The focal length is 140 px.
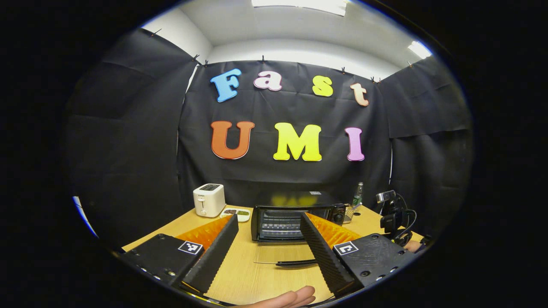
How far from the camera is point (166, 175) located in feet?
2.491

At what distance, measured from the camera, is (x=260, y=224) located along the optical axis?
1.483 feet

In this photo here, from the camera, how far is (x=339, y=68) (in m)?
1.026

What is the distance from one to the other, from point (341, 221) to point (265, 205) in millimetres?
303

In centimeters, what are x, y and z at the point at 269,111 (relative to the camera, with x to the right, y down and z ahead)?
(-1.7, -40.8, 101.1)

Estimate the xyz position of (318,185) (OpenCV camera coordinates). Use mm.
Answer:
(334, 229, 930)

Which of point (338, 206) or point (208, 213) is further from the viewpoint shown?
point (208, 213)

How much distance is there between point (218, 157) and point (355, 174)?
3.488 feet

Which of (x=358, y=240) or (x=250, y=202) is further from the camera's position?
(x=250, y=202)

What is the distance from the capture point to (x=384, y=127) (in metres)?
0.914

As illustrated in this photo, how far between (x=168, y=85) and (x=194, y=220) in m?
1.025

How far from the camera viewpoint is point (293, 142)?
973 millimetres

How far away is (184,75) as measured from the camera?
2.483 ft

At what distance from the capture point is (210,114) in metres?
0.991

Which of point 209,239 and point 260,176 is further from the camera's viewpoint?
point 260,176

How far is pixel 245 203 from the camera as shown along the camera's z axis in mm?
937

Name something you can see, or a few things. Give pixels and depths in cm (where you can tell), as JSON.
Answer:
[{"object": "white toaster", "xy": [209, 199], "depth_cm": 60.4}, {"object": "oven", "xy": [295, 216]}]

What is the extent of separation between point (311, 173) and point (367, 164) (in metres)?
0.505
